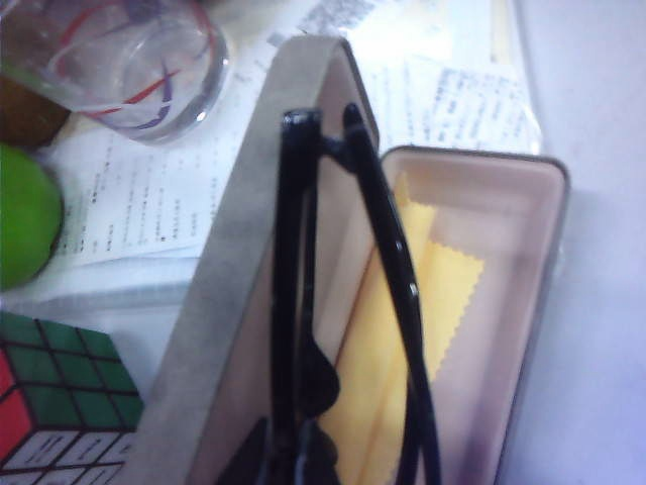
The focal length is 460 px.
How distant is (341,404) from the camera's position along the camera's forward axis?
15.4 centimetres

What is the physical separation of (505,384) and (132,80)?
0.183 meters

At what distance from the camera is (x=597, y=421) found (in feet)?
0.448

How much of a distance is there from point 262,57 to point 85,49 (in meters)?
0.081

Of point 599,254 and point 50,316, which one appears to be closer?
point 599,254

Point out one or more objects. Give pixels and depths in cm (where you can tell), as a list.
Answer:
- temples (399, 293)
- glasses (290, 254)
- case (233, 263): 11.2 cm

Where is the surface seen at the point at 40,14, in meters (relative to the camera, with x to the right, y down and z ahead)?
(-0.098, -0.077, 0.155)

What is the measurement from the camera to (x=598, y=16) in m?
0.178

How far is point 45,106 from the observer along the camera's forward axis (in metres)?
0.254

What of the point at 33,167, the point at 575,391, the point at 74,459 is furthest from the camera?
the point at 33,167

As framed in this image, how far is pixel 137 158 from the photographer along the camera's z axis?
23.9cm

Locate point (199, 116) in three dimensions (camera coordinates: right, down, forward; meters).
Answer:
(-0.064, -0.062, 0.224)

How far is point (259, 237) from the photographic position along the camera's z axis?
112 mm

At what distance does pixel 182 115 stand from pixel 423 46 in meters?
0.114

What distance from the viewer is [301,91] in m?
0.124

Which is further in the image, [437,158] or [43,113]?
[43,113]

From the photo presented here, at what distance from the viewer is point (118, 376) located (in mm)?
200

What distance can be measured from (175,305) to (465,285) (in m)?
0.128
